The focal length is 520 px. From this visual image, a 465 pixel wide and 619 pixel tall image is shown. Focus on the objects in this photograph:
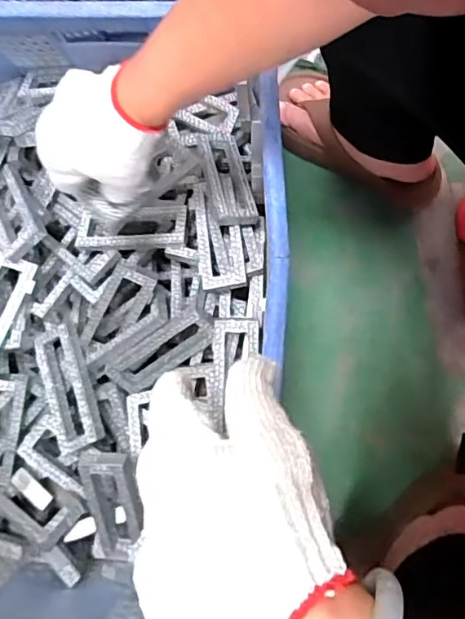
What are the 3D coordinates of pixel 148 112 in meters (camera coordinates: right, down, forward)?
(-0.060, -0.141, 0.351)

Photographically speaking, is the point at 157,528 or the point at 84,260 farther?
the point at 84,260

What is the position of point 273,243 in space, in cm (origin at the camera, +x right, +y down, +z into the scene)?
(3.4, -5.9, 42.4)

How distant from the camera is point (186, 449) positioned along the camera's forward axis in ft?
0.945

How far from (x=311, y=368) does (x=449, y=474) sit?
190 millimetres

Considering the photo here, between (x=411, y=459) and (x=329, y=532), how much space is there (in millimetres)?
488

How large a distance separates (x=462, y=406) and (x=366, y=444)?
126mm

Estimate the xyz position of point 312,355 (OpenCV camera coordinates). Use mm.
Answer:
(104, 44, 703)

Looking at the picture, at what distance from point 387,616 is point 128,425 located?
15.38 inches

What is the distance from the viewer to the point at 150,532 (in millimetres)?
282

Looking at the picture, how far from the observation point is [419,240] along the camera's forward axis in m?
0.703

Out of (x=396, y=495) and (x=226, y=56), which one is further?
(x=396, y=495)

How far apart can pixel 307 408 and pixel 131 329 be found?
0.269 m

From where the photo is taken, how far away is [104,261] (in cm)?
55.1

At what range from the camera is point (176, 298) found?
56.4 cm

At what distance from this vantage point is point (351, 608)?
229 millimetres

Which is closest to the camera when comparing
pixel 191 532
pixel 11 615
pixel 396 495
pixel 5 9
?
pixel 191 532

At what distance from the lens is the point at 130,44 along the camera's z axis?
50.2 cm

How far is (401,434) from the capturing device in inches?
27.27

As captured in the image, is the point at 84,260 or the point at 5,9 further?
the point at 84,260

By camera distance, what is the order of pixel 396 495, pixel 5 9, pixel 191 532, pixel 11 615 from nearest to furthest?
pixel 191 532 < pixel 5 9 < pixel 11 615 < pixel 396 495

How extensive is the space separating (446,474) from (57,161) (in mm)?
544

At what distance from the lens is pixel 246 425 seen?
27.6cm
